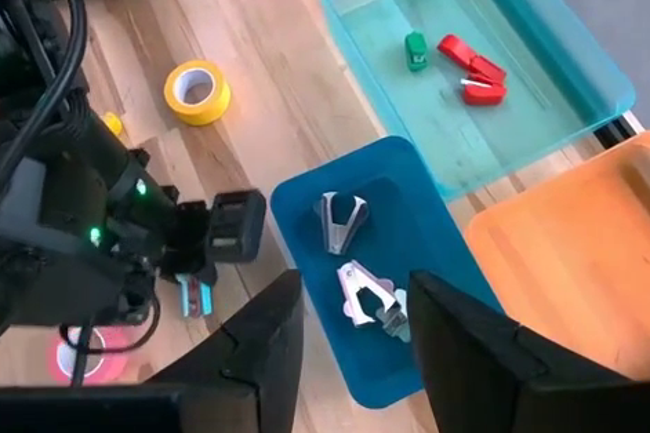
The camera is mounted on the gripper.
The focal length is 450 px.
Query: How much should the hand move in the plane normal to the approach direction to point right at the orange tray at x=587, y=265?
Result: 22.6 centimeters right; 12.8 centimeters down
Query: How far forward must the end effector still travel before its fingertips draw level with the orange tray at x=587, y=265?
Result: 25.5 centimeters
